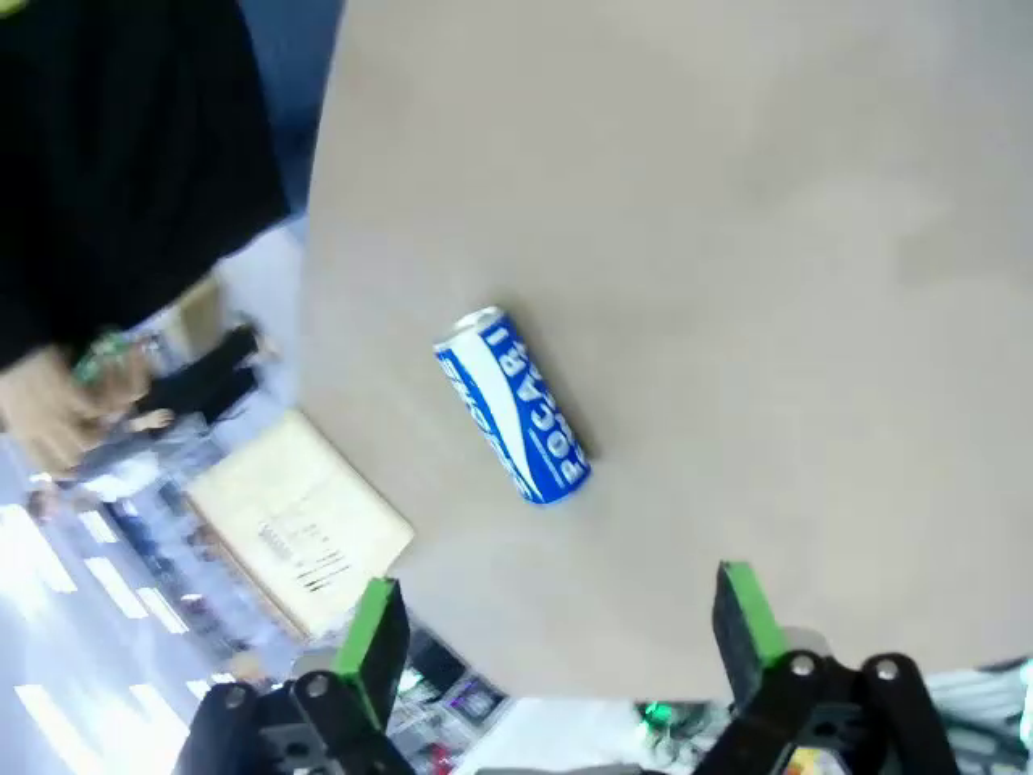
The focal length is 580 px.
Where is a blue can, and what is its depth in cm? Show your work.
Pixel: (514, 406)
Edge pixels: (479, 426), (548, 388)
Apparent size = √((548 − 479)² + (426 − 388)²) = 79 px
Physical size ≈ 5.1 cm
Depth = focal length × physical size ÷ apparent size = 580 × 5.1 ÷ 79 = 37.4 cm
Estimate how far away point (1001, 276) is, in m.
0.168
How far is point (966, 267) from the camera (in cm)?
17.7
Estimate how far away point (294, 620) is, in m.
0.663
